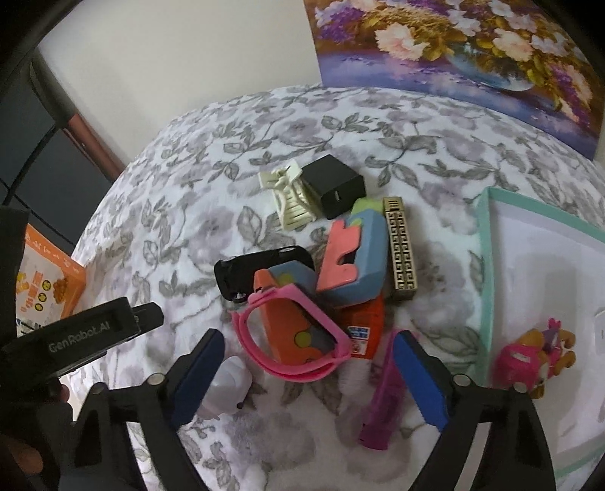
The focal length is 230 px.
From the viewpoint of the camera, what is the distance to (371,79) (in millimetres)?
301

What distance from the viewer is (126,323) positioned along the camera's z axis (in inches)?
3.41

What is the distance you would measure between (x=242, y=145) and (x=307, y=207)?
0.638ft

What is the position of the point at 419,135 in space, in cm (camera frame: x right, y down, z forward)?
(13.7, -16.0, 22.6)

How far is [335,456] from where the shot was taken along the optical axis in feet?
0.380

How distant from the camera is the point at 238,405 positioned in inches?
5.52

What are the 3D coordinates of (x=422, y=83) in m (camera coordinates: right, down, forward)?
(0.196, -0.310, 0.266)

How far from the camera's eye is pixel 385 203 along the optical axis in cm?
17.2

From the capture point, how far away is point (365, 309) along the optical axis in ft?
0.459

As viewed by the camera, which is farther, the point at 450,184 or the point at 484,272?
the point at 450,184

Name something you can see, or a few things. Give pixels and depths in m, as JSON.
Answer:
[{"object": "black toy car", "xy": [234, 273], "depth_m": 0.166}, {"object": "orange block", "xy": [284, 321], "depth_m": 0.140}, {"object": "black charger", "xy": [333, 185], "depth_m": 0.180}, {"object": "orange-red packet", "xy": [365, 328], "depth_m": 0.135}]

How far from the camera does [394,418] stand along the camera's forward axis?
114 millimetres

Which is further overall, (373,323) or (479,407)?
(373,323)

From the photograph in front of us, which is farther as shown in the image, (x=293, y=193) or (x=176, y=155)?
(x=176, y=155)

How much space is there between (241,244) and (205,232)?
0.055 meters

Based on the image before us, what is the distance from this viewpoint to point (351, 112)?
0.280 meters

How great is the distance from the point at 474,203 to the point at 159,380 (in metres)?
0.258

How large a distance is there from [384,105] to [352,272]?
299mm
